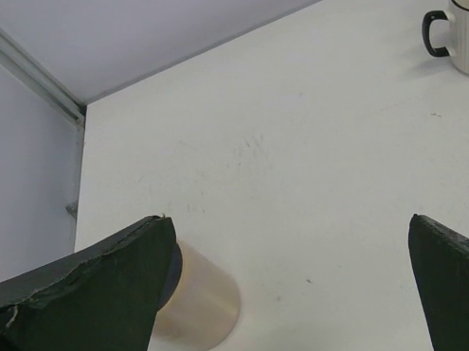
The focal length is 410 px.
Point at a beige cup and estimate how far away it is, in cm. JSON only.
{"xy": [202, 297], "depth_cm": 36.6}
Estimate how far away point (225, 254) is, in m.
0.476
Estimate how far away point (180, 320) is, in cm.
35.4
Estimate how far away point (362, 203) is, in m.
0.451
